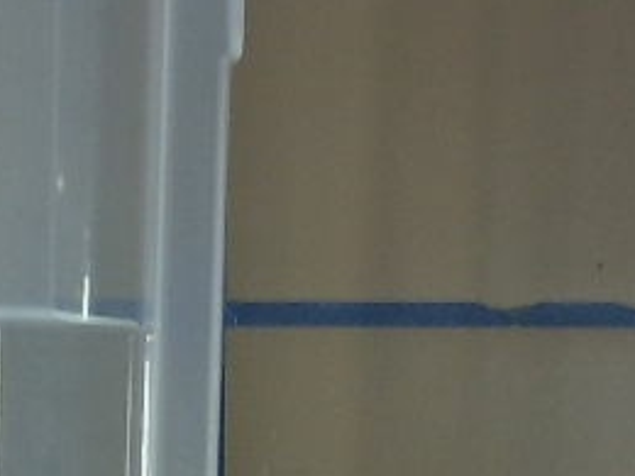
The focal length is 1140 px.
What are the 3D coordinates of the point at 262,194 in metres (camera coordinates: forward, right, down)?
(0.432, -0.021, -0.016)

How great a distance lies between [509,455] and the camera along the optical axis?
0.445 meters

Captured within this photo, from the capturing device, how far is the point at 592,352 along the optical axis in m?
0.449

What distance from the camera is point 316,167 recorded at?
17.11 inches

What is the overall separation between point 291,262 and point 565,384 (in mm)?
117

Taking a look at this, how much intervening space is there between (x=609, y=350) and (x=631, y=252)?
3.9 centimetres

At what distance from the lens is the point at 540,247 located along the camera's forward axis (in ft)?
1.466

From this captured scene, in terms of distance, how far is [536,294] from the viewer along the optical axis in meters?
0.446

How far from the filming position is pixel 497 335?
44.4 centimetres

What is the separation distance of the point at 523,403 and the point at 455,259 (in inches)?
2.46

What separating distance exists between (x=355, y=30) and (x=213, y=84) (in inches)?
7.41

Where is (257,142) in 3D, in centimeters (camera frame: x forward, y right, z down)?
(43.2, -2.3, -3.6)

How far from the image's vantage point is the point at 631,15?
17.80 inches

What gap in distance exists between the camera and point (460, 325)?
44.2 centimetres

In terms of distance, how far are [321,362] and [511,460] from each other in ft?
0.277

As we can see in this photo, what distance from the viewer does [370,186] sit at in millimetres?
437

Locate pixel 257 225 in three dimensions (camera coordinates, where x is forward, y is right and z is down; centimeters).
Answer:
(43.1, -2.3, -0.5)
